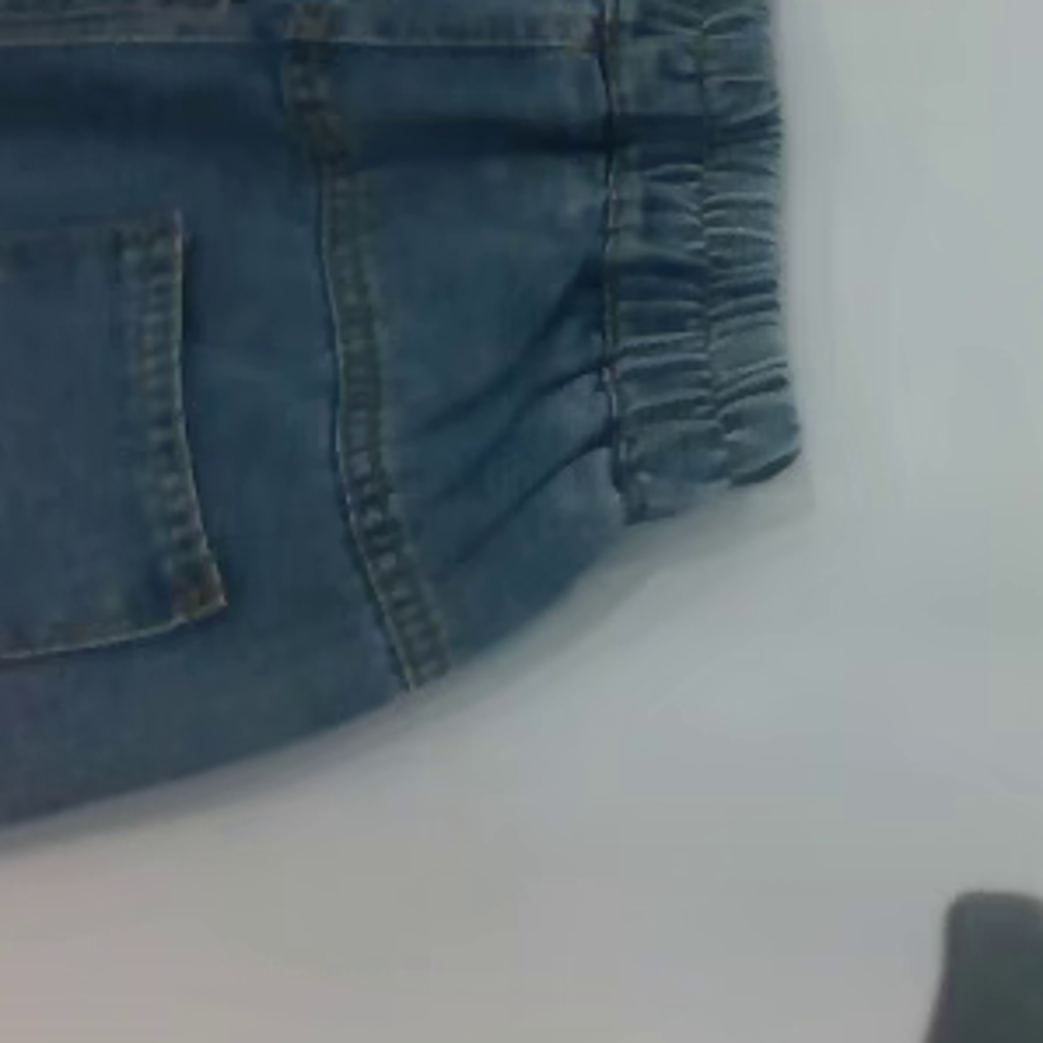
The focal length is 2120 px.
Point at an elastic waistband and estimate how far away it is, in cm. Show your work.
Position in the image: (691, 260)
Opposite edges: (609, 158), (773, 150)
Size in the image = sqrt((773 - 609)^2 + (158 - 150)^2) = 164 px
Real size: about 4.0 cm
Distance = focal length * real size / size in the image = 2120 * 4.0 / 164 = 51.7 cm
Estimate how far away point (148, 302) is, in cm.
49.6
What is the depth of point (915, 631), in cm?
44.6
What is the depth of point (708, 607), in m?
0.450
